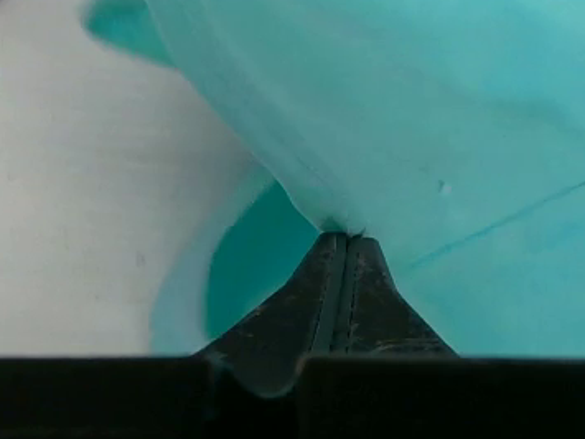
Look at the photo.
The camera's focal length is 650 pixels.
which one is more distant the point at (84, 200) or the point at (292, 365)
The point at (84, 200)

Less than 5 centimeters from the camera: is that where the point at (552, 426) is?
Yep

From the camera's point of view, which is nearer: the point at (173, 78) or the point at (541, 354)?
The point at (173, 78)

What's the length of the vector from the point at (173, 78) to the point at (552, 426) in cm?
24.9 centimeters

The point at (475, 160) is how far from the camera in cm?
28.2 centimeters

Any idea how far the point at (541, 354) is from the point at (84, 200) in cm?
22.6 centimeters

